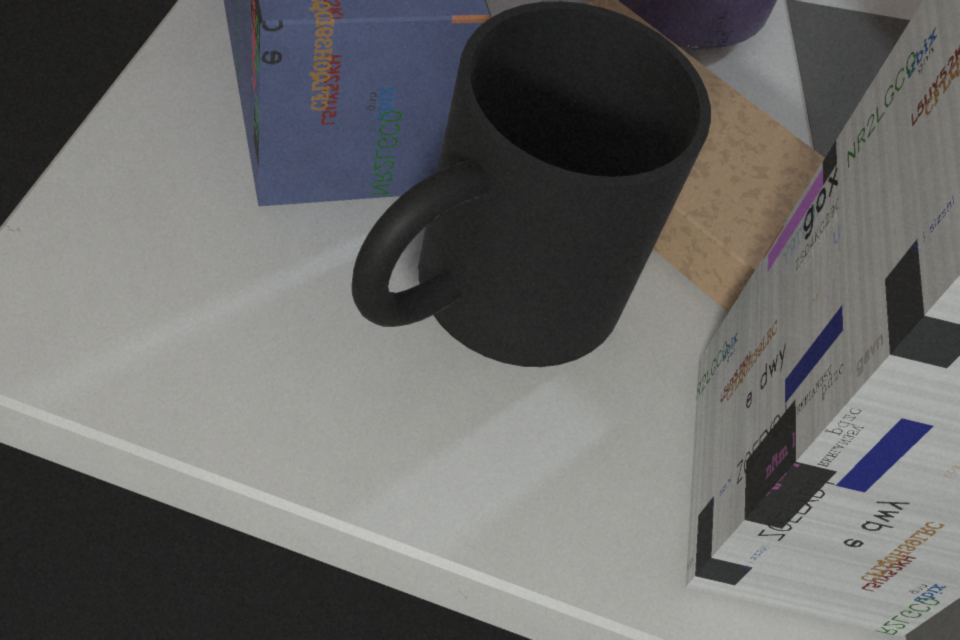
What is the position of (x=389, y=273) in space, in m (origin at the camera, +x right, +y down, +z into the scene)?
(-0.023, -0.012, 0.282)

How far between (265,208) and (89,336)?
0.232 feet

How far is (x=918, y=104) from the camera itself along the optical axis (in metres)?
0.22

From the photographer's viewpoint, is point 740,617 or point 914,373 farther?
point 740,617

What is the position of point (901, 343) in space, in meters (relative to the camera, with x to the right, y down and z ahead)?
(0.078, 0.004, 0.204)

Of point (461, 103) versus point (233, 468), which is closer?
point (461, 103)

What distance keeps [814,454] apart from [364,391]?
0.14 m

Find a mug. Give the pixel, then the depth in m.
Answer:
(527, 216), 0.283 m

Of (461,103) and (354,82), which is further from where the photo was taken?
(354,82)

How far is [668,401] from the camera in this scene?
0.34 meters

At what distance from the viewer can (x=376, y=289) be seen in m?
0.28

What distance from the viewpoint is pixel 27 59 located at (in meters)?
1.30

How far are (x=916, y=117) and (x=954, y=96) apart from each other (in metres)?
0.02

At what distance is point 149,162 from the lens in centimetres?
35.8

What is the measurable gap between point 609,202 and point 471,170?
3.6cm

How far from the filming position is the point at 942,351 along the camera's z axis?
0.20m

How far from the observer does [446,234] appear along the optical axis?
0.31m

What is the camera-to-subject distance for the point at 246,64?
344mm
